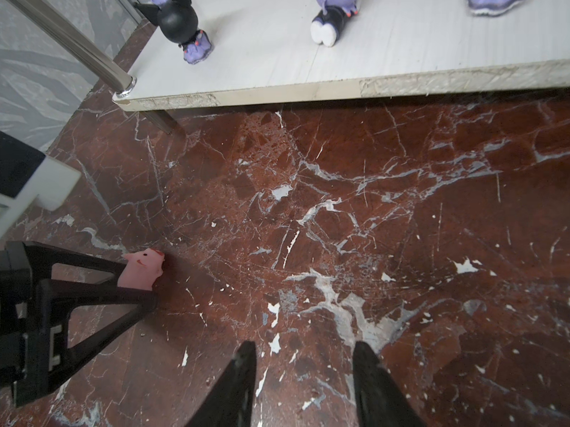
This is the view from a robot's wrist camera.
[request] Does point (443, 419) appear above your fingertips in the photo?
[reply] no
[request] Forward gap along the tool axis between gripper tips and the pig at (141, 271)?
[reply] 117 millimetres
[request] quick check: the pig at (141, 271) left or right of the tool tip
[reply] left
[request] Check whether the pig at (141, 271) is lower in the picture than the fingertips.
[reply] no
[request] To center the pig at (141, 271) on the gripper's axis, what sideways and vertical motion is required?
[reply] 152 millimetres to the left / 57 millimetres down
